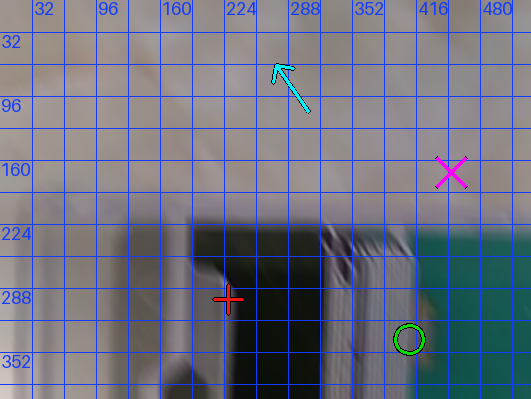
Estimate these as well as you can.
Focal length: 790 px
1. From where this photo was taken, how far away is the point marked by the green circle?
4.6 inches
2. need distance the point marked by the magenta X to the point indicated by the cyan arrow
1.9 inches
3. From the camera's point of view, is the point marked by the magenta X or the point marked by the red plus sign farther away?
the point marked by the magenta X
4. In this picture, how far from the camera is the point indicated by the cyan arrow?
6.7 inches
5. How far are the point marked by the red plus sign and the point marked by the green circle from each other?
1.1 inches
